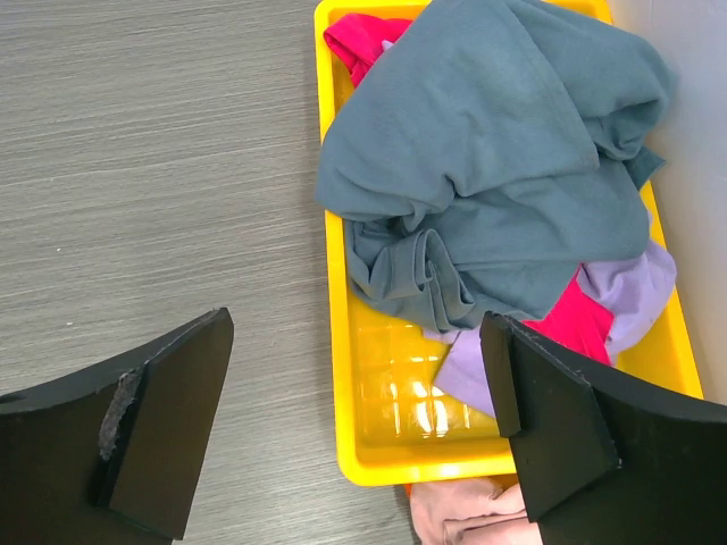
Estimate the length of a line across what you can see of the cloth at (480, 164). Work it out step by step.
Actual size ≈ 22.9 cm
Endpoints: (324, 144), (639, 186)
Size in pixels = sqrt((639 - 324)^2 + (186 - 144)^2) = 318 px
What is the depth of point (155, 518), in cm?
9.7
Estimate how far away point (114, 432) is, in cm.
8.1
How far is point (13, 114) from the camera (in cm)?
39.2
